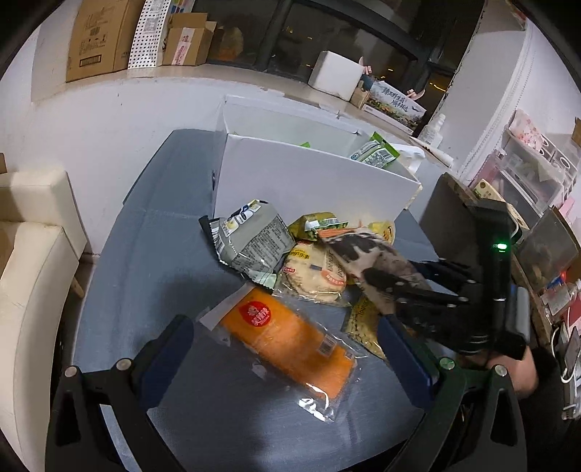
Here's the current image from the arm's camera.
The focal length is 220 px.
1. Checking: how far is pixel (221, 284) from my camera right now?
~8.6 inches
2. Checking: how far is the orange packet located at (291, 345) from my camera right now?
~7.3 inches
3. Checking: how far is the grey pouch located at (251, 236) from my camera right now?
~8.2 inches
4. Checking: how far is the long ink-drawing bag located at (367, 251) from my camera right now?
~9.2 inches
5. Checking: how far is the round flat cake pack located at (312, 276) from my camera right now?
~9.3 inches
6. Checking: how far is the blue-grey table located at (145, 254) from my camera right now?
~8.2 inches
